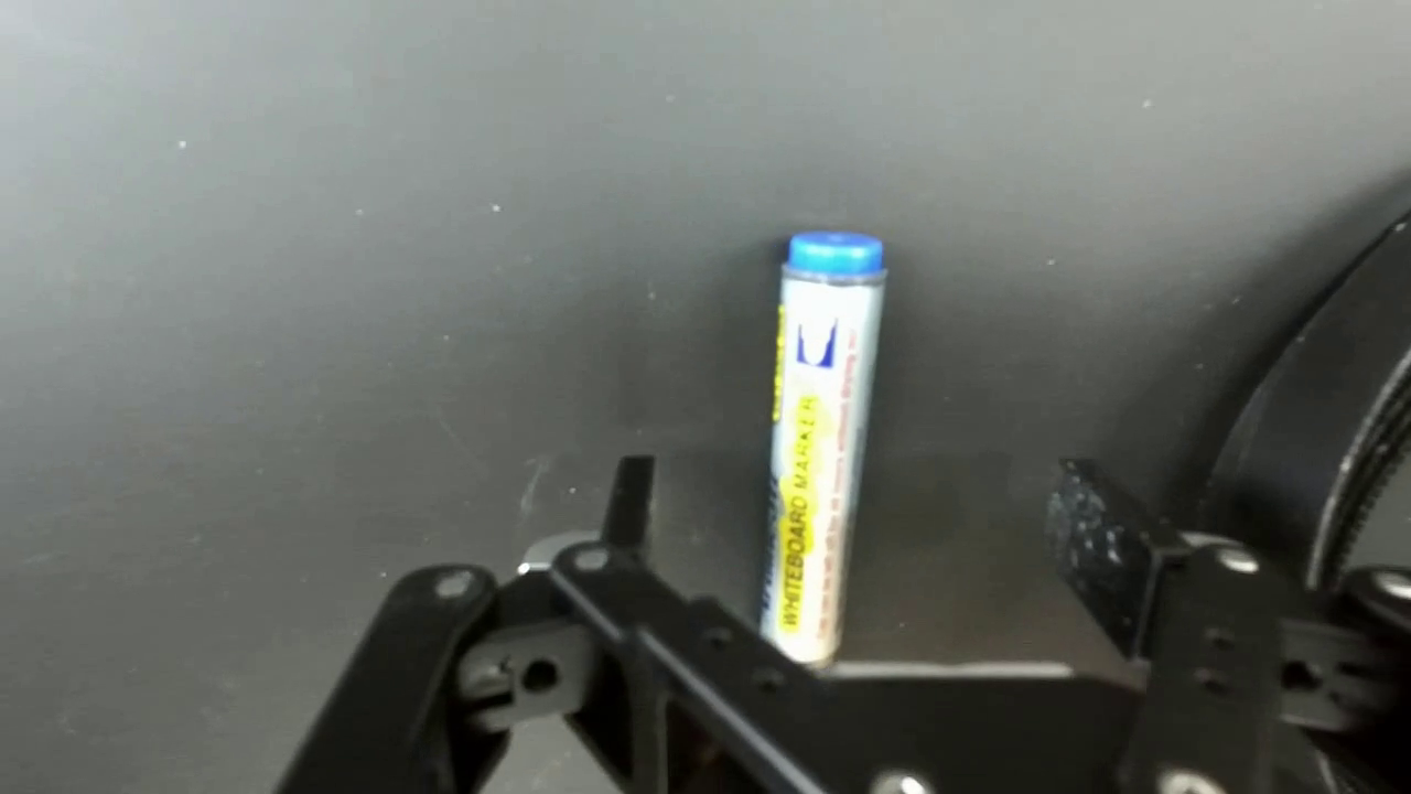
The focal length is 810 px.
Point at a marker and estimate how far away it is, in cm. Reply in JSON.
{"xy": [835, 274], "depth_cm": 15.5}
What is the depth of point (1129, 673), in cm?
21.3
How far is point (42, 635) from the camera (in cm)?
18.2
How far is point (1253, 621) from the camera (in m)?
0.10
